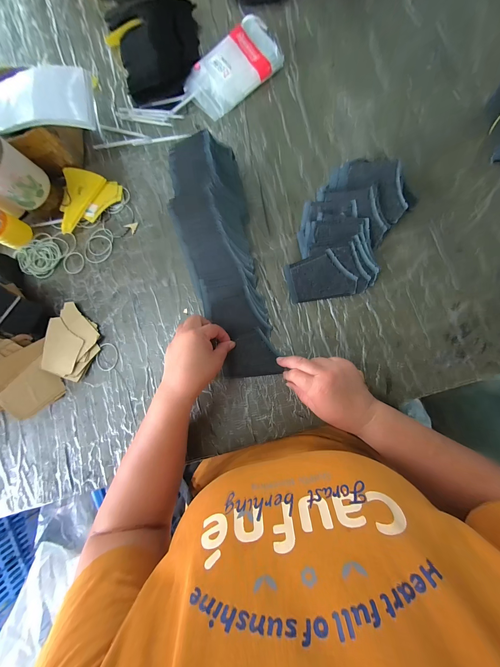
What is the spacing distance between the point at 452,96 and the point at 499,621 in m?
0.636

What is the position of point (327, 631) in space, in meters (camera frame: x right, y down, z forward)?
(0.050, 0.191, 0.148)

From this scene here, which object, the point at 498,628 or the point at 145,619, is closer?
the point at 498,628

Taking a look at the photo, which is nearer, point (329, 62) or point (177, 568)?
point (177, 568)

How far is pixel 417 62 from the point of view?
1.285 ft

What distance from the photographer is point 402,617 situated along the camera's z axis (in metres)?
0.145

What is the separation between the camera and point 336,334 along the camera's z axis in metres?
0.369

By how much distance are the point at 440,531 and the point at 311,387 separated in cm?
16.4

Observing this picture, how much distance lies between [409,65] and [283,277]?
1.385 feet

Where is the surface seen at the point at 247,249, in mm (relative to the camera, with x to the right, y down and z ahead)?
(-4, -140, 384)

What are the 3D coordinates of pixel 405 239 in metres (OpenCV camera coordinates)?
(0.250, -0.150, 0.371)

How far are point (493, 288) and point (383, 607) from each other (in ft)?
1.386

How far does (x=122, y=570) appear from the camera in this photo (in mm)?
221

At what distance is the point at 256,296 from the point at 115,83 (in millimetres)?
526

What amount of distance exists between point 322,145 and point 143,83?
1.154 ft

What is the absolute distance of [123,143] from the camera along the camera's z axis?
446 millimetres

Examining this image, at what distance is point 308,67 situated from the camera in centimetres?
41.8

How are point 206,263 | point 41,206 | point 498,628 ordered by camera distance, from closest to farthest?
point 498,628 < point 206,263 < point 41,206

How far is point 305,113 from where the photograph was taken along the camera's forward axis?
411 millimetres

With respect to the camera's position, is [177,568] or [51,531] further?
[51,531]

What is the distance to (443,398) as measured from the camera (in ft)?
2.298

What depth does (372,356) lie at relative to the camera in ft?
1.176

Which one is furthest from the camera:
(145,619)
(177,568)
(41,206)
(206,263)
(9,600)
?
(9,600)
